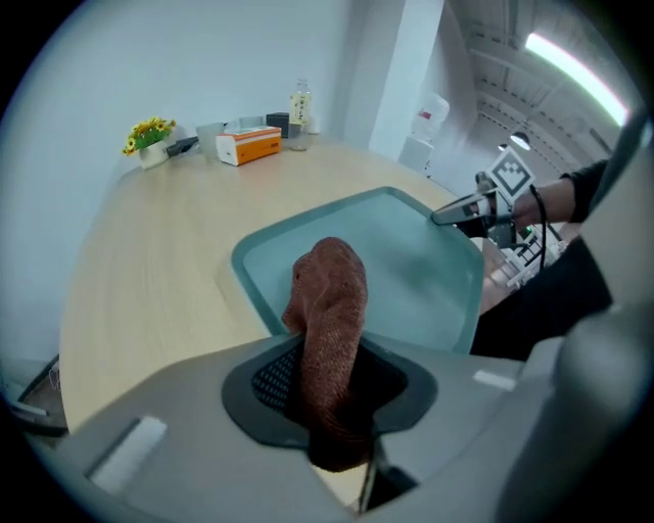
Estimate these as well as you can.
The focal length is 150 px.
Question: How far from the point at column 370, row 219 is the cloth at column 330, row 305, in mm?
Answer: About 186 mm.

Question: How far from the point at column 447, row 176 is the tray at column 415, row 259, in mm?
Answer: About 4126 mm.

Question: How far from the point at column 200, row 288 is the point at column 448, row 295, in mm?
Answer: About 289 mm.

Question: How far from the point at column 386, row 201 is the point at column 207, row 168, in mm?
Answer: About 441 mm.

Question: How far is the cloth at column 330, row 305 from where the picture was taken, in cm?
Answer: Roughly 9.4 cm.

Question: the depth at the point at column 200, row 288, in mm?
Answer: I'd estimate 129 mm.

